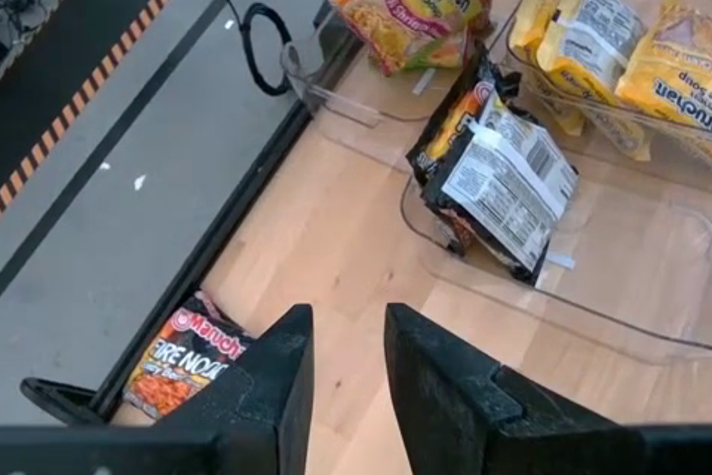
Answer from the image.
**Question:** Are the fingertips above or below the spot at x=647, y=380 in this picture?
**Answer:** In the picture, the fingertips are above the spot at x=647, y=380.

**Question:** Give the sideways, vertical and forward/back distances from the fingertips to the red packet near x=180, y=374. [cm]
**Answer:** Roughly 12.9 cm left, 19.8 cm down and 26.0 cm forward.

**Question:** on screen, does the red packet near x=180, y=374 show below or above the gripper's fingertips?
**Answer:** The red packet near x=180, y=374 appears below the gripper's fingertips in the picture.

